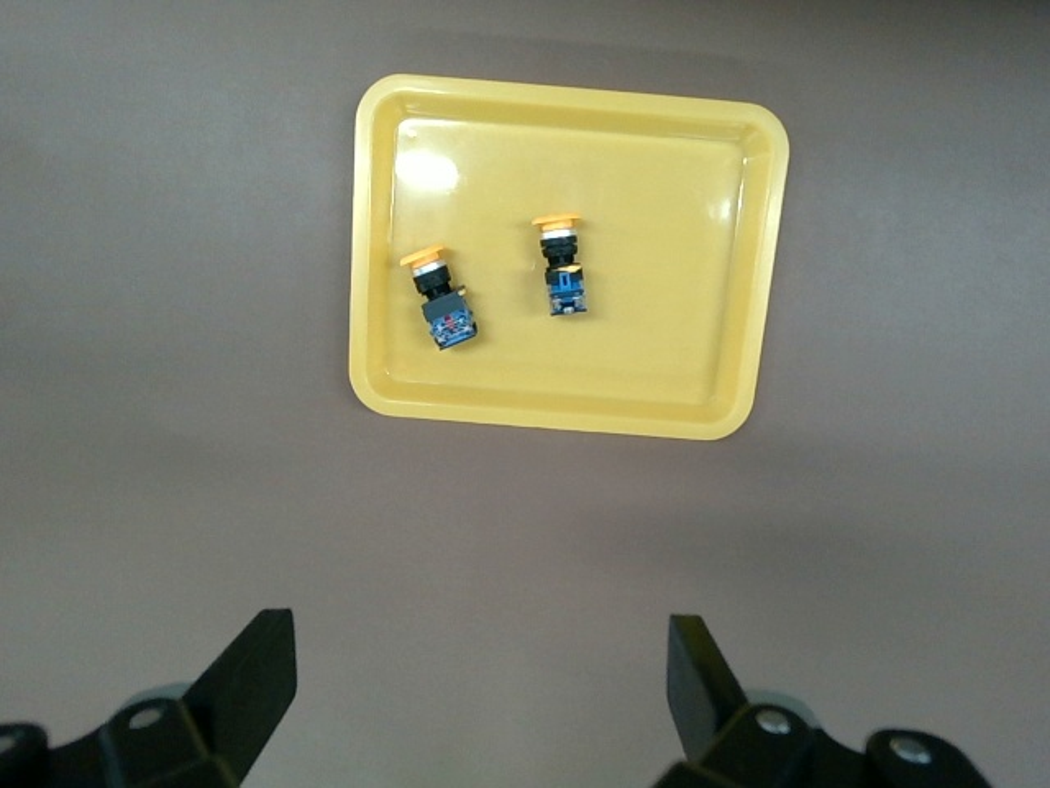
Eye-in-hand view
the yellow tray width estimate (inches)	13.2
